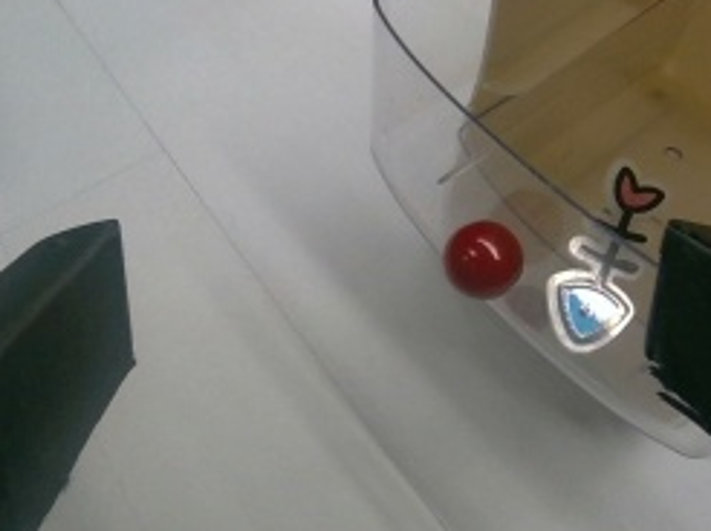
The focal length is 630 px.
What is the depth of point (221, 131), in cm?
33.9
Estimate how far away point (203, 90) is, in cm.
35.5
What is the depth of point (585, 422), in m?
0.249
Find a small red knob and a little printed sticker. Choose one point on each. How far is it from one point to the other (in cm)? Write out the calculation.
Small red knob: at (484, 258), depth ≈ 13.2 cm
Little printed sticker: at (593, 290), depth ≈ 16.1 cm
Difference across the image ≈ 3.7 cm
Depth difference = 16.1 - 13.2 = 2.9 cm
Total distance = √(difference across the image² + depth difference²) = √(3.7² + 2.9²) = 4.7 cm
